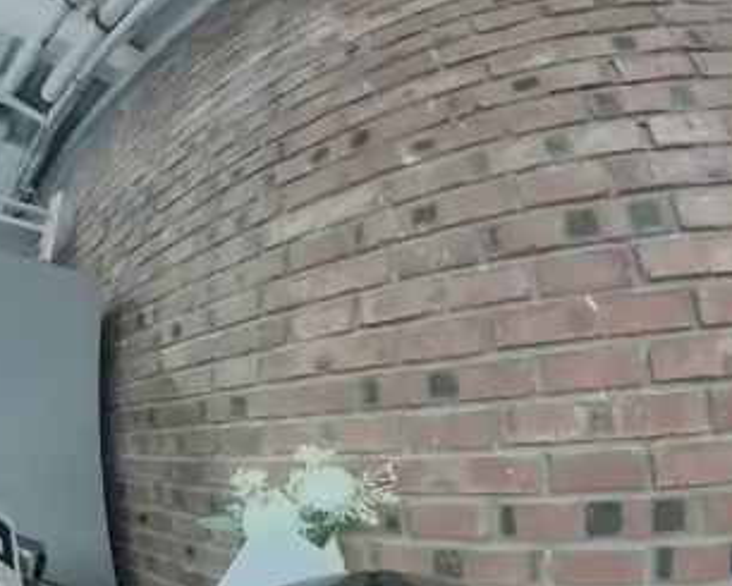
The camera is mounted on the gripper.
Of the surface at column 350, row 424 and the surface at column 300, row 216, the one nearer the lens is the surface at column 350, row 424.
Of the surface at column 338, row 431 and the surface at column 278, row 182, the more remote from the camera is the surface at column 278, row 182.
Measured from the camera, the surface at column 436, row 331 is 46 cm away.
